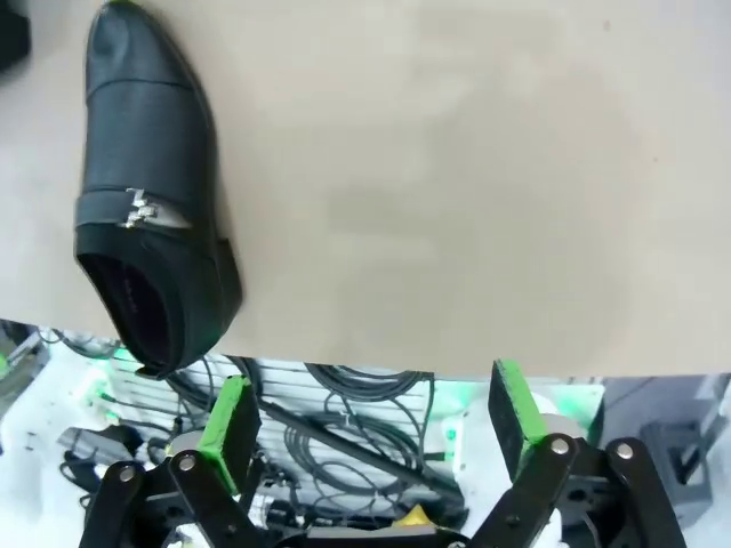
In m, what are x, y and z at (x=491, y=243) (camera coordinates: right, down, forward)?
(0.082, -0.027, 0.263)

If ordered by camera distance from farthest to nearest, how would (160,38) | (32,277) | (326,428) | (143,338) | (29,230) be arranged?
(326,428) > (32,277) > (29,230) > (143,338) > (160,38)

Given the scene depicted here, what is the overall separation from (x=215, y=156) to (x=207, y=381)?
467 mm

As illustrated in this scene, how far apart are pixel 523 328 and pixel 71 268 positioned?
1.470ft

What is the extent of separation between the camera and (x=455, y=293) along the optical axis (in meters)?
0.289

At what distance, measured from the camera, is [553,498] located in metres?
0.073

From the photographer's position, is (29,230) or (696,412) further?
(696,412)

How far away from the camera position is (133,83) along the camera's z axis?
8.36 inches

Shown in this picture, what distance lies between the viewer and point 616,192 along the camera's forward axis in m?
0.225

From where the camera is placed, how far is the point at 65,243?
1.166 ft

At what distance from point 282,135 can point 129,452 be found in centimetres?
85.7

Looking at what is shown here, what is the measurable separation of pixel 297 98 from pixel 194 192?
90 millimetres

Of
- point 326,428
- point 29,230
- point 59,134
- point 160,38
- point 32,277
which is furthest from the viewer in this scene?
point 326,428

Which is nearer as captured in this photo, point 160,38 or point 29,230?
point 160,38

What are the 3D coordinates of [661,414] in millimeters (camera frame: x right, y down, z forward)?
(1285, 566, 1414)

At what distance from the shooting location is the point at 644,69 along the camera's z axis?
0.596ft

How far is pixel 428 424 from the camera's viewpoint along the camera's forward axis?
568 mm

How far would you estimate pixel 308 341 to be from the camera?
0.343 metres

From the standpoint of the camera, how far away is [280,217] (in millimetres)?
287

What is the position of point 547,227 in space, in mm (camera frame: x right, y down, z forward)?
(117, -37, 249)

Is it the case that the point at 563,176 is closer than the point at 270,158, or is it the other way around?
the point at 563,176

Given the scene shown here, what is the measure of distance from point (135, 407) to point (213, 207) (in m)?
0.666

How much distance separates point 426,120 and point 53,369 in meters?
0.825
